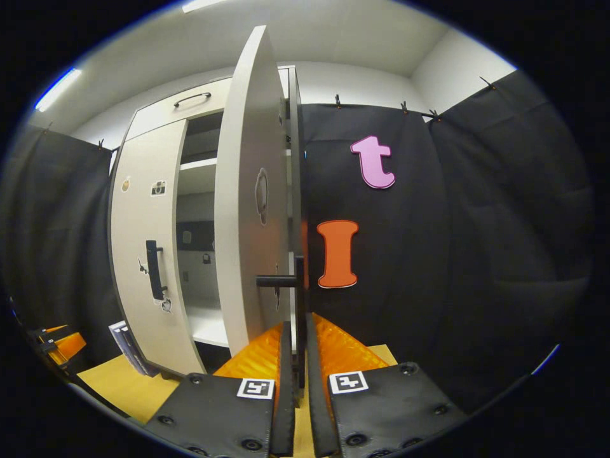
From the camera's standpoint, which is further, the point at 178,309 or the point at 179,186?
the point at 179,186

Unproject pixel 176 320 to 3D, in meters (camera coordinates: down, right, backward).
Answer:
(0.249, -0.304, -0.372)

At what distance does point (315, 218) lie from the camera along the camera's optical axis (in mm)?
870

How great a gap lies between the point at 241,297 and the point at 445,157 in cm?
108.2

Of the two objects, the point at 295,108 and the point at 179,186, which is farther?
the point at 179,186

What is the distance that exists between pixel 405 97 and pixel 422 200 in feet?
2.636

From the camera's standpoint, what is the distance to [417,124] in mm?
841

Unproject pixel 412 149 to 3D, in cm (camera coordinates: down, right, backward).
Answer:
(-44.7, 53.9, -83.8)

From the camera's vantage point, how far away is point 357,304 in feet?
2.764

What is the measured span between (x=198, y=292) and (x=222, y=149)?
0.758 metres

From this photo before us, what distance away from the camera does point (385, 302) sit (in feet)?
2.715

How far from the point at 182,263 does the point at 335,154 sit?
0.850 m

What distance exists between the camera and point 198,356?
15.11 inches

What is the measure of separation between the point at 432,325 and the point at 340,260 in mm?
632

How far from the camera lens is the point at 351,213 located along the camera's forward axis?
861 mm

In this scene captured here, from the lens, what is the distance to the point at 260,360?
0.084 m

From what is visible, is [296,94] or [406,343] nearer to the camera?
[296,94]

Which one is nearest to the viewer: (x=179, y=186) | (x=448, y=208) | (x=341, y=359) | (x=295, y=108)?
(x=341, y=359)

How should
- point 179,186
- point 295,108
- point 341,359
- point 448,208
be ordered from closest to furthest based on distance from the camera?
1. point 341,359
2. point 295,108
3. point 179,186
4. point 448,208

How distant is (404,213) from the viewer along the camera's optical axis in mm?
833

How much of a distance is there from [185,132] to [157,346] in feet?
2.244

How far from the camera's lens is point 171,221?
36.6 centimetres

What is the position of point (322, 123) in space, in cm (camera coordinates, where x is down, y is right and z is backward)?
(-59.7, 9.5, -88.8)
